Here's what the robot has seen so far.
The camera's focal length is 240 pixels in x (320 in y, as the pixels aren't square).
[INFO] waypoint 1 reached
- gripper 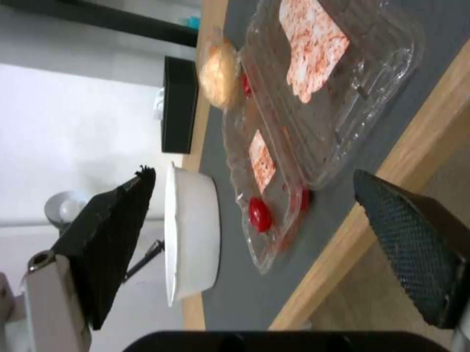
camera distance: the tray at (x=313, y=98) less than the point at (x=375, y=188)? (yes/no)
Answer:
no
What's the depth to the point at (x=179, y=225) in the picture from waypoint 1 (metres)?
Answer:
0.419
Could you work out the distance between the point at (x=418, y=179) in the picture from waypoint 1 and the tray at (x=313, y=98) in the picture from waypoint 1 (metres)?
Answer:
0.101
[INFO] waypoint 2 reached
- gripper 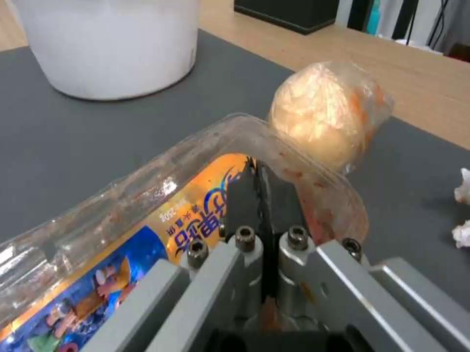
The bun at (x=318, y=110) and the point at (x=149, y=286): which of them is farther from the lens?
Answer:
bun at (x=318, y=110)
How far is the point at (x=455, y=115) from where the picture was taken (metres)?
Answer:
0.285
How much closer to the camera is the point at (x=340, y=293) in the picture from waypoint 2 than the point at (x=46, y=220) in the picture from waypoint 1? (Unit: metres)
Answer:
0.905
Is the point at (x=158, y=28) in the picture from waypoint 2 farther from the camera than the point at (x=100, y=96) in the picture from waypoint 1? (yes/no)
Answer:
no
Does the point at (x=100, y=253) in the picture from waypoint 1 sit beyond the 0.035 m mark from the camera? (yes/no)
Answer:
yes
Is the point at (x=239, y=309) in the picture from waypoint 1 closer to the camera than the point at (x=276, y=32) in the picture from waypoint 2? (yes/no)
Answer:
yes
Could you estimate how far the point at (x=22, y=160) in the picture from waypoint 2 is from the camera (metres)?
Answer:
0.214
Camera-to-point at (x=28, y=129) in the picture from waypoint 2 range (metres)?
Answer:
0.241
